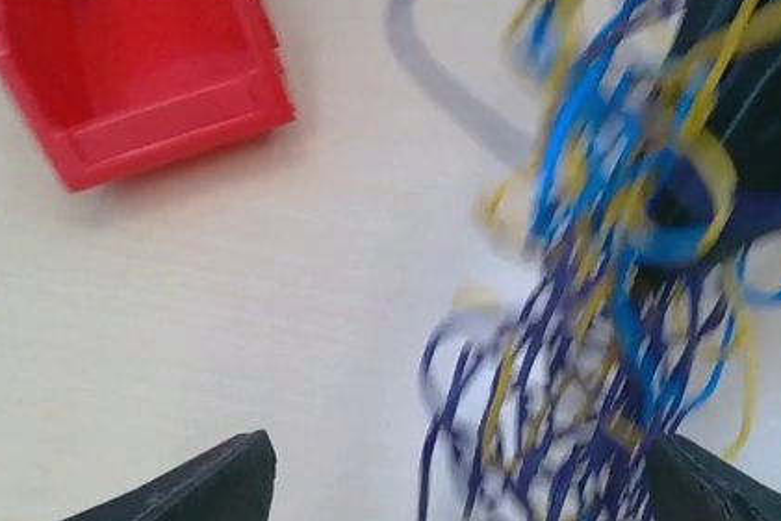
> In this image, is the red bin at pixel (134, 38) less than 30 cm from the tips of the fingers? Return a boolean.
False
